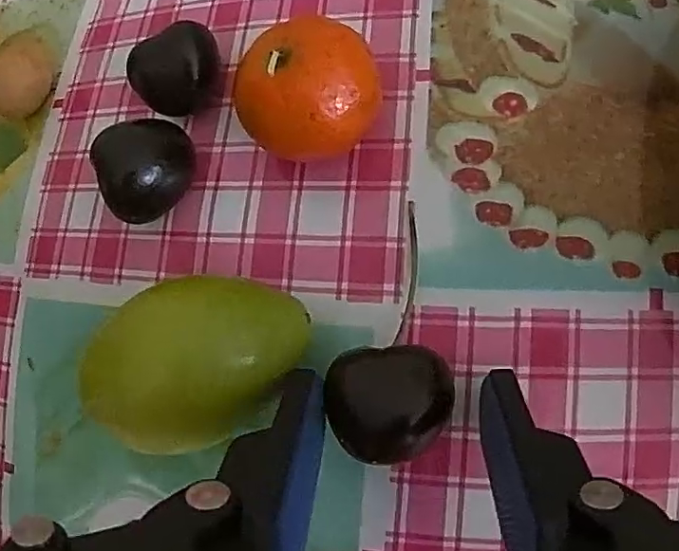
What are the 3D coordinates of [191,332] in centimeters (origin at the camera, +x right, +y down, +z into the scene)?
(-3.1, 1.2, 11.8)

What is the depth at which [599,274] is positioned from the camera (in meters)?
0.124

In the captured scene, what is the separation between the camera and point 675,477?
11.0cm

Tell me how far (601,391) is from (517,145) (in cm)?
6.3

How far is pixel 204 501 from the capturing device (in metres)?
0.080

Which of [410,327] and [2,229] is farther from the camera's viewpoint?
[2,229]

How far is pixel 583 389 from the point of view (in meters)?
0.121

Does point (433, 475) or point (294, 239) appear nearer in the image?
point (433, 475)

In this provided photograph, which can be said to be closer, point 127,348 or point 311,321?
point 127,348

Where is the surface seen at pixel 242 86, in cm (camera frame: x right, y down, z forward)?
(-2.3, -4.3, 12.9)

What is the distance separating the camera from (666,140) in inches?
4.96

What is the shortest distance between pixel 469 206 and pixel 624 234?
3.8 centimetres

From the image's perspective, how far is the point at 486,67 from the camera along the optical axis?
14.2cm

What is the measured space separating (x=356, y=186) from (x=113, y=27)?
11.1cm

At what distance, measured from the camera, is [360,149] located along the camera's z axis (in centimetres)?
14.6

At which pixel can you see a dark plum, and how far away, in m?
[388, 403], 0.113 m

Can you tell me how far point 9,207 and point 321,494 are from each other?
137mm

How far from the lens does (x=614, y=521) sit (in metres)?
0.069
